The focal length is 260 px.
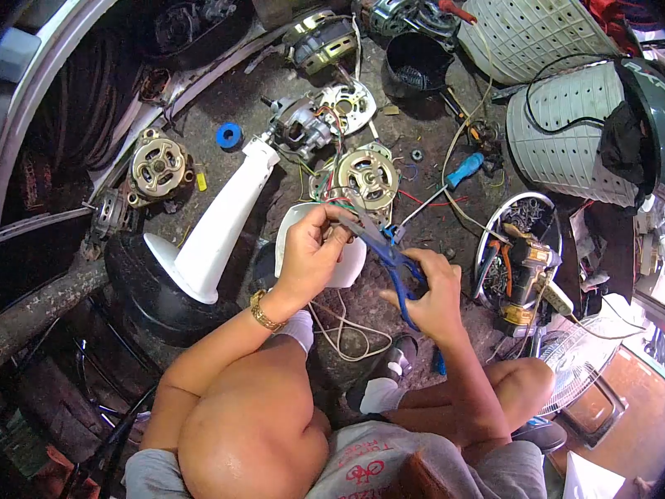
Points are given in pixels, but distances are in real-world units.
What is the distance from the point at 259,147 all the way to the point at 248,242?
21.8 cm

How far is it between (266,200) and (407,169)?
30.0cm

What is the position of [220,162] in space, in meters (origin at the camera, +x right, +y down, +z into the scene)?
(-0.240, -0.185, 0.491)

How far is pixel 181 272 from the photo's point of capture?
36.5cm

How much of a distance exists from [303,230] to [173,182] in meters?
0.318

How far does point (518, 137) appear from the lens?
0.404m

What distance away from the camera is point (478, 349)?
0.642 meters

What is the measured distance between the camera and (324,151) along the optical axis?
504mm

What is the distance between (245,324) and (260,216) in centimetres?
28.9

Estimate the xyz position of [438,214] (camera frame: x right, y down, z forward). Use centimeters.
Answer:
(23.4, -7.6, 53.0)

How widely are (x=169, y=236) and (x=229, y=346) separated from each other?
1.261 ft

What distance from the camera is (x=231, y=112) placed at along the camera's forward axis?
1.525 feet

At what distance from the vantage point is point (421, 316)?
12.30 inches

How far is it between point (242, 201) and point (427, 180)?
0.371m

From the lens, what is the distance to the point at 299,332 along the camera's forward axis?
17.74 inches

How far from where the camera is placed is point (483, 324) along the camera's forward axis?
24.17 inches

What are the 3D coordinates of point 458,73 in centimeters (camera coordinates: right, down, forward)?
(29.3, -41.4, 44.3)

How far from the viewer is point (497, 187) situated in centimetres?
51.6
